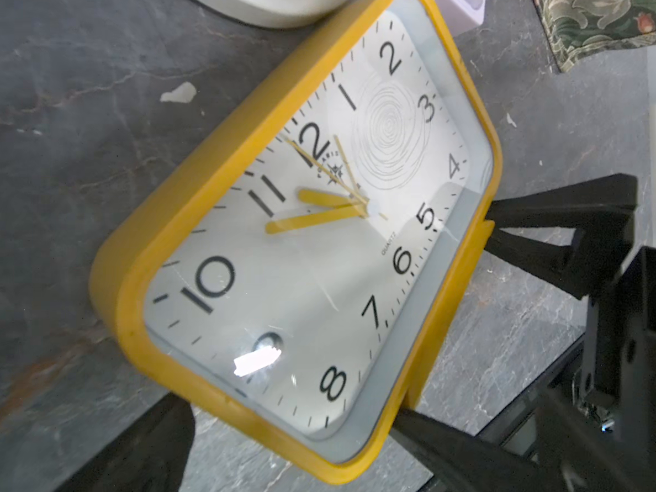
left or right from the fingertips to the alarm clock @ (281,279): left
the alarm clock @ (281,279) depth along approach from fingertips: 0.026 metres
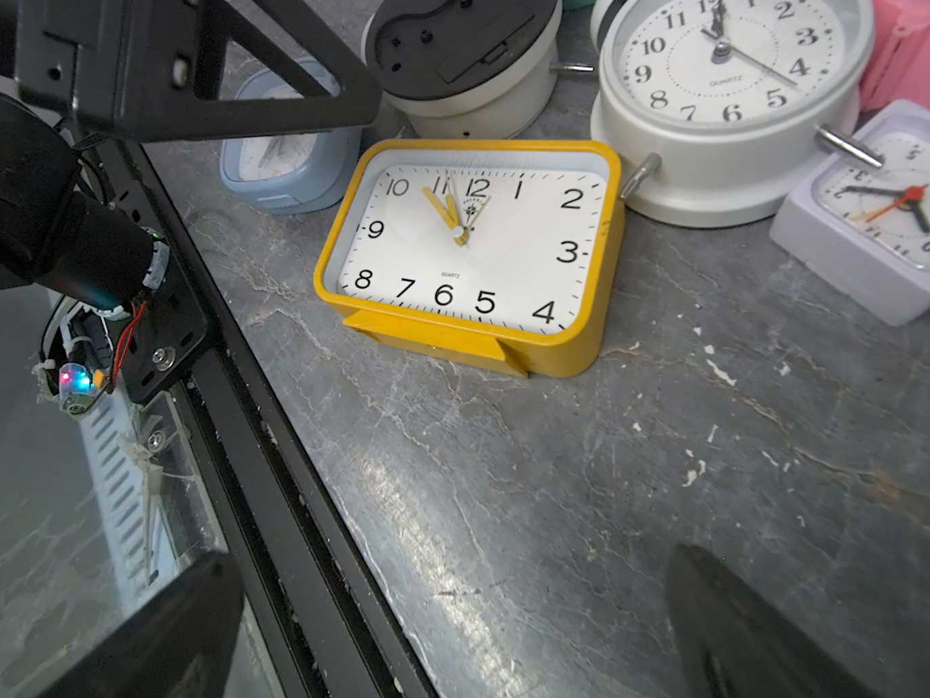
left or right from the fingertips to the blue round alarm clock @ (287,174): left
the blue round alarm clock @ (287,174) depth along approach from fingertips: 0.228 metres
